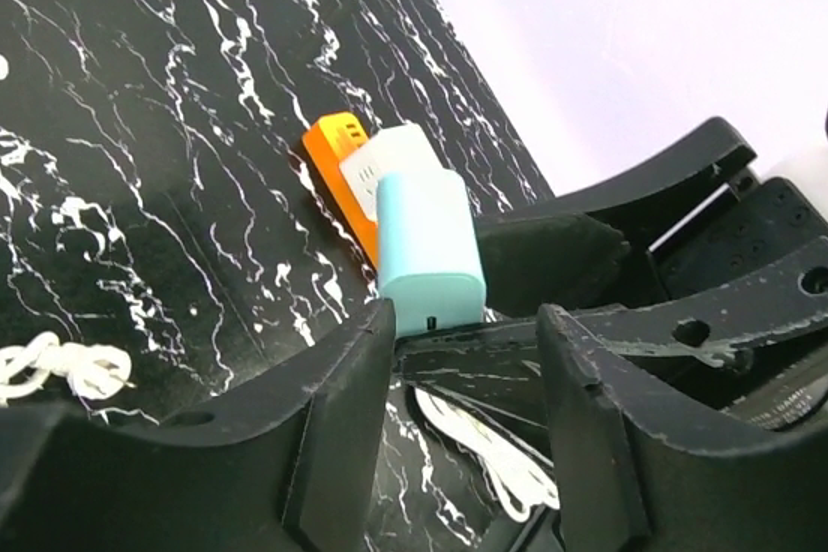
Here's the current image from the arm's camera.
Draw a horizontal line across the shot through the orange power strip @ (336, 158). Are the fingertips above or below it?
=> below
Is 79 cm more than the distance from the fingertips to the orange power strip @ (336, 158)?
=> yes
